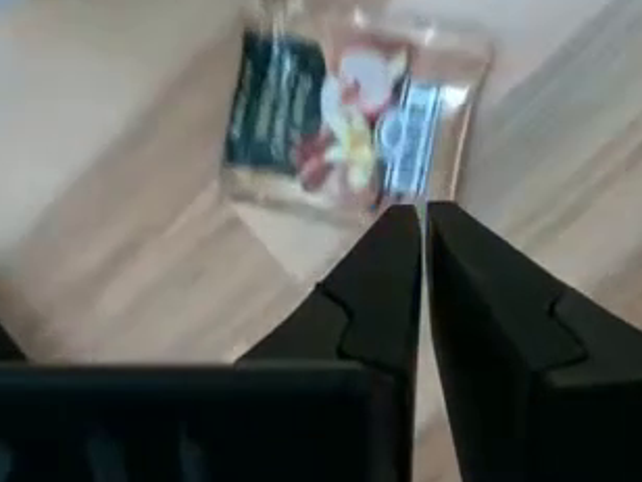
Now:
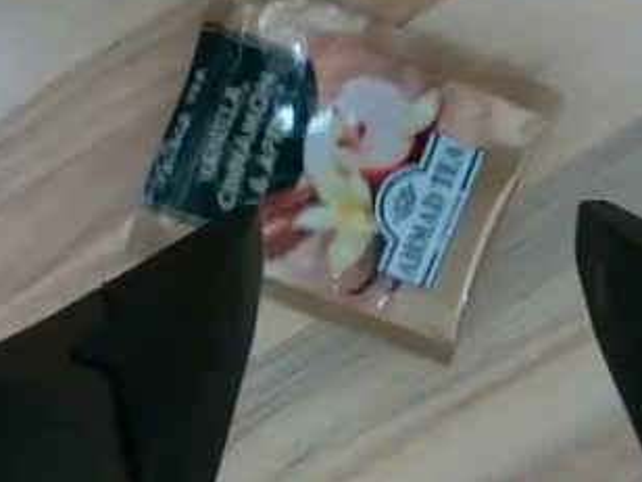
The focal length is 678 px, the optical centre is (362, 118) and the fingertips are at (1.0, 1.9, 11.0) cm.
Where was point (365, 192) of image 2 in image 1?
[366, 130]
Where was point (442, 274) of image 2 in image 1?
[430, 184]
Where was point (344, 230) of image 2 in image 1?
[356, 160]
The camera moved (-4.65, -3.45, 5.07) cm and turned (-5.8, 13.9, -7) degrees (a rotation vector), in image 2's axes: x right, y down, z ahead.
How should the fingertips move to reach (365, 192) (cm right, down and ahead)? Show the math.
Match in image 1: (366, 130)
Lens distortion: small
Corrected for the turn = (366, 130) rotated by (5.8, -13.9, 7) degrees = (201, 51)
Parallax in x = 201 - 365 = -164 px
Pixels from centre = 201 - 362 = -161 px
Depth = (focal length * move right - pixels from centre * move ahead) / parallax = (678 * (-4.65) - (-161) * 5.07) / (-164) = (-3152.7 - (-816.27)) / (-164) = -2336.43 / (-164) = 14.2 cm
Right of the camera = (x - centre x) * depth / focal length = (365 - 362) * 14.2 / 678 = 0.1 cm
Down from the camera = (y - centre y) * depth / focal length = (192 - 118) * 14.2 / 678 = 1.5 cm
From the fingertips = (right, down, depth) - fingertips = (0.1, 1.5, 14.2) - (1.0, 1.9, 11.0) = (-0.9, -0.4, 3.2) cm
Between the fingers? no
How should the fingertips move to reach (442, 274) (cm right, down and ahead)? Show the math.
Match in image 1: (430, 184)
Lens distortion: small
Corrected for the turn = (430, 184) rotated by (5.8, -13.9, 7) degrees = (261, 113)
Parallax in x = 261 - 442 = -181 px
Pixels from centre = 261 - 362 = -101 px
Depth = (focal length * move right - pixels from centre * move ahead) / parallax = (678 * (-4.65) - (-101) * 5.07) / (-181) = (-3152.7 - (-512.07)) / (-181) = -2640.63 / (-181) = 14.6 cm
Right of the camera = (x - centre x) * depth / focal length = (442 - 362) * 14.6 / 678 = 1.7 cm
Down from the camera = (y - centre y) * depth / focal length = (274 - 118) * 14.6 / 678 = 3.4 cm
From the fingertips = (right, down, depth) - fingertips = (1.7, 3.4, 14.6) - (1.0, 1.9, 11.0) = (0.7, 1.5, 3.6) cm
Between the fingers? no
